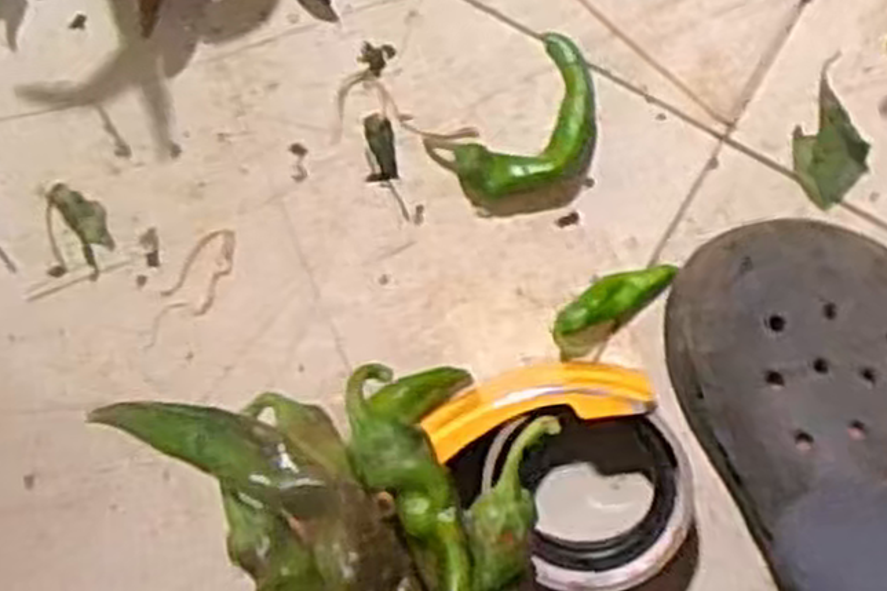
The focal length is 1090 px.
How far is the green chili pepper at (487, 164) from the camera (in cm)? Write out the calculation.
Edges: (589, 69), (465, 195)
Actual size ~ 7.6 cm
Size in the image = sqrt((589 - 465)**2 + (195 - 69)**2) = 177 px
Depth = focal length * actual size / size in the image = 1090 * 7.6 / 177 = 46.8 cm
